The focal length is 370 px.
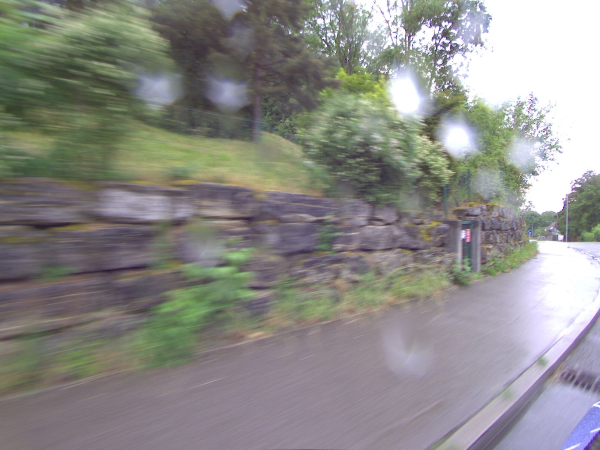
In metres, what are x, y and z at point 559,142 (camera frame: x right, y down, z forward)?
(11.42, -3.48, 16.08)

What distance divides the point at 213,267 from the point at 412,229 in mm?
4422

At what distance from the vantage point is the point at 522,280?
8590 mm

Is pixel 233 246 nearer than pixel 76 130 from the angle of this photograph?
No

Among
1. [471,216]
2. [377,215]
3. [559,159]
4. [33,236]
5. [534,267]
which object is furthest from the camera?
[559,159]

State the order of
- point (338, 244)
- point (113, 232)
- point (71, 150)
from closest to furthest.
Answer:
1. point (113, 232)
2. point (71, 150)
3. point (338, 244)

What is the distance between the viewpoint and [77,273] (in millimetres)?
3530

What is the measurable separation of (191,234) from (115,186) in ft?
2.97

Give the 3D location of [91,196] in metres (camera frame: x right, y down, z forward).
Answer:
(-2.05, -0.27, 3.71)

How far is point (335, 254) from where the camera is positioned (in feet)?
19.3

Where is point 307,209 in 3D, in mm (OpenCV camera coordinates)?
(112, -219, 5391)

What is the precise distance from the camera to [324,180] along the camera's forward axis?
628 cm

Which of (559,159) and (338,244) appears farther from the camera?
(559,159)

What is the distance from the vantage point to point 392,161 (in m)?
6.22

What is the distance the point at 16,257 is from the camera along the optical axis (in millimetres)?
3142

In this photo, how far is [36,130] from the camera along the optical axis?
12.3 ft

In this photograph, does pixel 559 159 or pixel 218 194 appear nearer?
pixel 218 194

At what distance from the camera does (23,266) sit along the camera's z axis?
3.12m

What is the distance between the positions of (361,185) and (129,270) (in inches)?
167

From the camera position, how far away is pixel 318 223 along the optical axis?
551 cm

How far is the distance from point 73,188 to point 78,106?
1.19 m

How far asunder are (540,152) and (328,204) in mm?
15006

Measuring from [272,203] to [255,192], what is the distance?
34 centimetres
